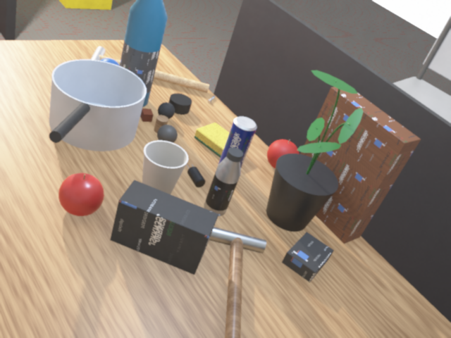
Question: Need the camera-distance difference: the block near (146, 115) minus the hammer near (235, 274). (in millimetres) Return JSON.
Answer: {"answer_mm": 338}

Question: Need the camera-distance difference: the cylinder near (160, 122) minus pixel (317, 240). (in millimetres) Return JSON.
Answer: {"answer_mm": 175}

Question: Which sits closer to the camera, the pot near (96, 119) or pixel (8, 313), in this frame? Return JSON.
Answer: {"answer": "pixel (8, 313)"}

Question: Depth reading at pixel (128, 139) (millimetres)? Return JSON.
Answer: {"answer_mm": 1119}

